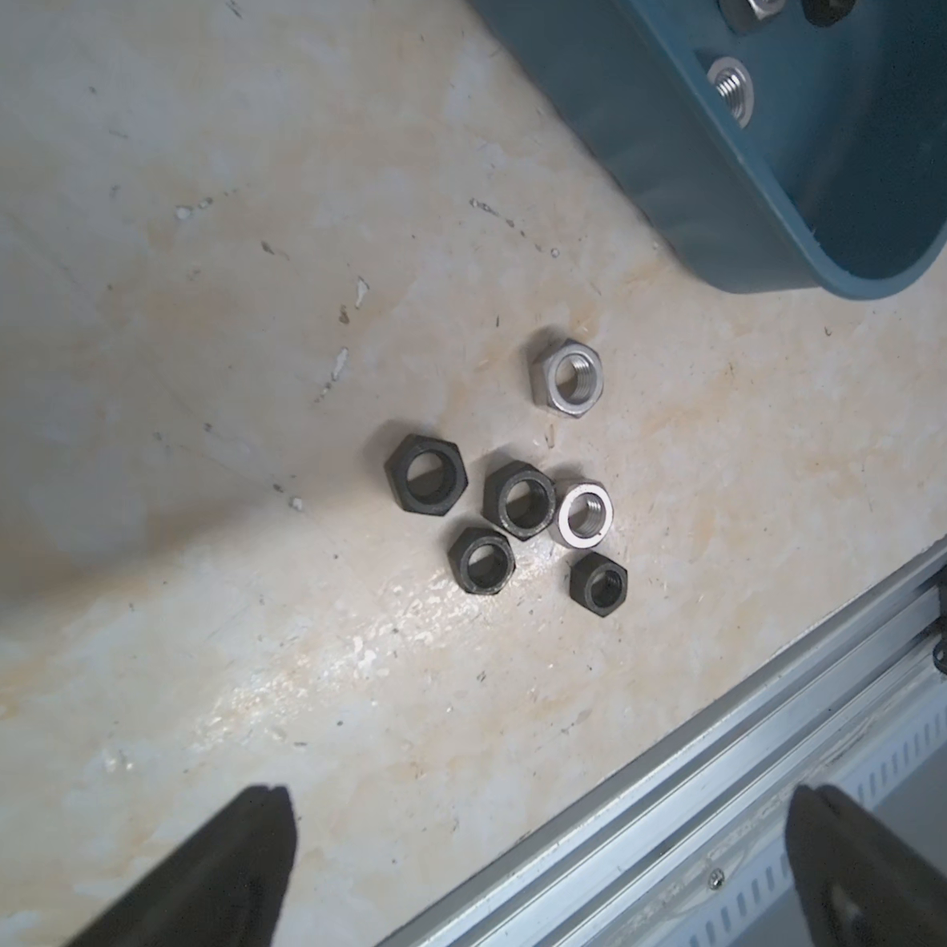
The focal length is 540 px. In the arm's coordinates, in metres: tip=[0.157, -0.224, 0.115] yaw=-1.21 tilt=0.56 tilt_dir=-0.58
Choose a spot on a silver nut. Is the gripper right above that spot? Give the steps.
Silver nut: pixel (567, 368)
Going straight down, the gripper lands at: (391, 608)
Gap right in the image ≈ 0.068 m
Gap up in the image ≈ 0.077 m
Image right, in the arm's axes = (cos(yaw), sin(yaw)) = (cos(-1.21), sin(-1.21)) = (0.353, -0.936)
Image up, in the arm's axes = (-sin(yaw), cos(yaw)) = (0.936, 0.353)
Move = gap right · image right + gap up · image up = 0.068 · (0.353, -0.936) + 0.077 · (0.936, 0.353) = (0.096, -0.036) m
Target = tip + move = (0.157, -0.224) + (0.096, -0.036) = (0.253, -0.260) m
Length of the move = √(0.096² + (-0.036)²) = 0.103 m
Lined up (within 0.02 m)? 0.103 ≥ 0.02, so no
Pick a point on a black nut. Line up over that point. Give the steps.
Black nut: pixel (429, 492)
Going straight down, the gripper lands at: (391, 608)
Gap right in the image ≈ 0.013 m
Gap up in the image ≈ 0.038 m
Image right, in the arm's axes = (cos(yaw), sin(yaw)) = (cos(-1.21), sin(-1.21)) = (0.353, -0.936)
Image up, in the arm's axes = (-sin(yaw), cos(yaw)) = (0.936, 0.353)
Move = gap right · image right + gap up · image up = 0.013 · (0.353, -0.936) + 0.038 · (0.936, 0.353) = (0.040, 0.001) m
Target = tip + move = (0.157, -0.224) + (0.040, 0.001) = (0.197, -0.223) m
Length of the move = √(0.040² + 0.001²) = 0.040 m
Lined up before moving (within 0.02 m)? 0.040 ≥ 0.02, so no
